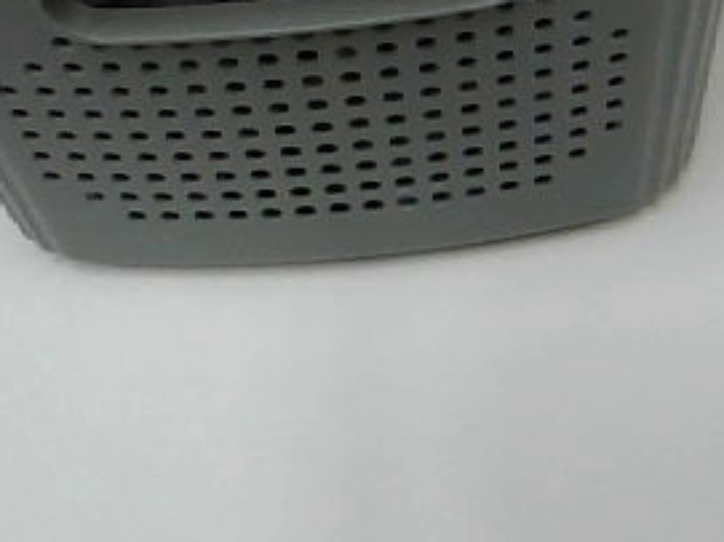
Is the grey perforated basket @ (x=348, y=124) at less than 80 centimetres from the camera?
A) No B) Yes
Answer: B)
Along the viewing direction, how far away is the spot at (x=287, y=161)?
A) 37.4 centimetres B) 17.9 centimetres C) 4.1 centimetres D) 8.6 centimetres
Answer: A)
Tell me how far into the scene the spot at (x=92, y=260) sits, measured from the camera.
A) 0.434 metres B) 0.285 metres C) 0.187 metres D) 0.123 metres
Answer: A)
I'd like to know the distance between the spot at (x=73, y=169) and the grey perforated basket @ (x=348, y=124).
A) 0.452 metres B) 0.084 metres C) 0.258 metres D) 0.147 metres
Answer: B)
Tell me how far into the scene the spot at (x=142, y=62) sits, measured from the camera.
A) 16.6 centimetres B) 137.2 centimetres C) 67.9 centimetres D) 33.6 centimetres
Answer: D)
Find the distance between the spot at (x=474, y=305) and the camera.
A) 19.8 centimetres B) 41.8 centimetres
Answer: B)
